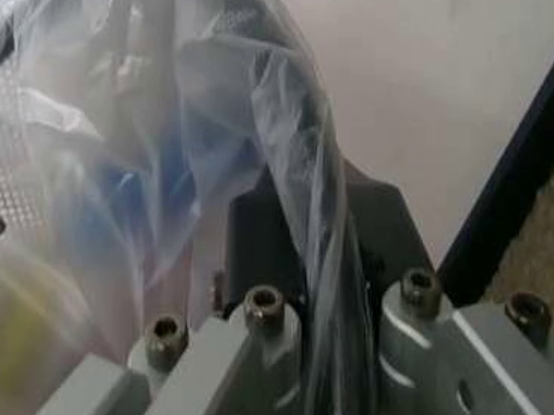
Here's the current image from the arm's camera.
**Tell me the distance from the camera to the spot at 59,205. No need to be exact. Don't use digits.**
Eighteen centimetres.

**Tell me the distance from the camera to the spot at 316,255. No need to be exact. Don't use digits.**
Ten centimetres.

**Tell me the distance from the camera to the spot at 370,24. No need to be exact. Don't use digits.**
Thirty-eight centimetres.

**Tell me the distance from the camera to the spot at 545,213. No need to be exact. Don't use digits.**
Forty-four centimetres.

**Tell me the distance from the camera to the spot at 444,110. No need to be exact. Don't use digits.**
Forty-two centimetres.

